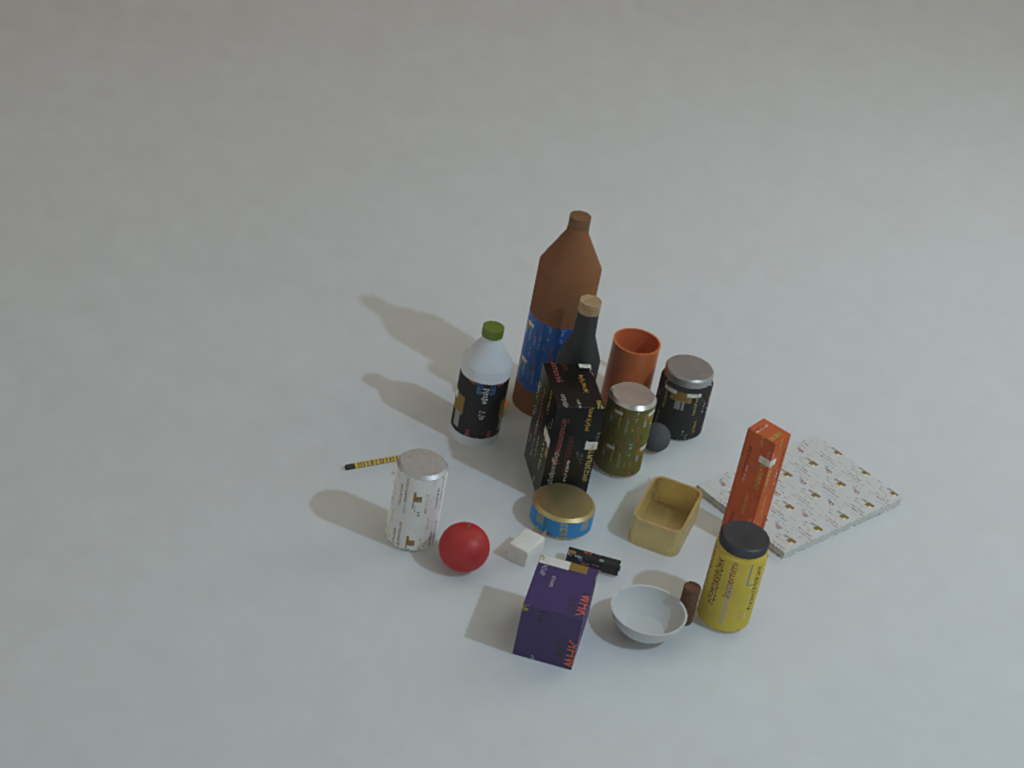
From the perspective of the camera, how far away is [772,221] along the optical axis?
3642 millimetres

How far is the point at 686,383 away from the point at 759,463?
24.5 centimetres

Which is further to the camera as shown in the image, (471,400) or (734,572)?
(471,400)

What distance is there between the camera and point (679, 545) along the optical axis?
2.820 metres

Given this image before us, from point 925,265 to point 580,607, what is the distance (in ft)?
4.208

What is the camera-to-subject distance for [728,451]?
3049 millimetres

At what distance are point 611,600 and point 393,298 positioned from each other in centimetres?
75.9

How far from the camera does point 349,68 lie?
3862mm

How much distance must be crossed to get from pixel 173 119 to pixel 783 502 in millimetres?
1298

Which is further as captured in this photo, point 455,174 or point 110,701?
point 455,174

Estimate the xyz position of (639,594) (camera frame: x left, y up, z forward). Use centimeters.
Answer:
(-16.2, -26.7, 271.1)

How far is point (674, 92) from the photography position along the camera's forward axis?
400.0cm

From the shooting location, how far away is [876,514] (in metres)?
2.977

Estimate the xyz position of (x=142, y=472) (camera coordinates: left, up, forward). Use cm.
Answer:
(48.3, -11.6, 279.0)

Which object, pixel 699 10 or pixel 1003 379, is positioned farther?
pixel 699 10

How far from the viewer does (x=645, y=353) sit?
3082mm

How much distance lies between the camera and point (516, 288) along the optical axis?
332.4cm
